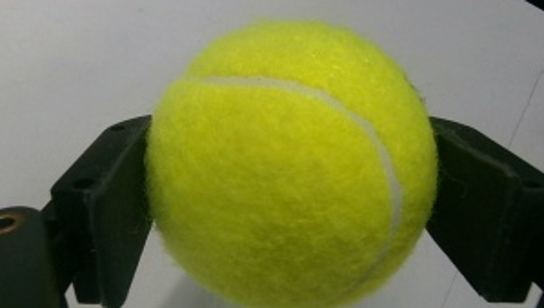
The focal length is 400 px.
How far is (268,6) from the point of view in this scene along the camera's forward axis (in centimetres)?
24.5

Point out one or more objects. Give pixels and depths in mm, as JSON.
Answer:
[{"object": "held ball", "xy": [288, 166], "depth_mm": 78}]

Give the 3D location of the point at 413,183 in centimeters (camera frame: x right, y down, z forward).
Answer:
(3.1, 0.6, 8.6)

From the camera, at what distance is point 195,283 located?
6.15 inches

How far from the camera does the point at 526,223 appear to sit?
0.258 feet

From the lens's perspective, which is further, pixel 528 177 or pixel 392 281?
pixel 392 281

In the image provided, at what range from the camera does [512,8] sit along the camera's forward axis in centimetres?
29.2

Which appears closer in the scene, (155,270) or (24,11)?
(155,270)

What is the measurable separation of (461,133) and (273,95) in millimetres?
51

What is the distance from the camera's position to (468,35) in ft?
0.880

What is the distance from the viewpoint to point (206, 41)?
222 millimetres

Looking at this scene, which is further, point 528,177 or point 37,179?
point 37,179

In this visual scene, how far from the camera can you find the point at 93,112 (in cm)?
18.7

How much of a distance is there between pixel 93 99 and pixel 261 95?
0.139 meters

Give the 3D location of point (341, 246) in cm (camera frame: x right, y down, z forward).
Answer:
(1.4, 1.9, 8.2)

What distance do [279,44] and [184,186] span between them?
1.44 inches

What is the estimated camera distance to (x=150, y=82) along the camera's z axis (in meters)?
0.201

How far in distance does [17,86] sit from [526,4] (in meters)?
0.335
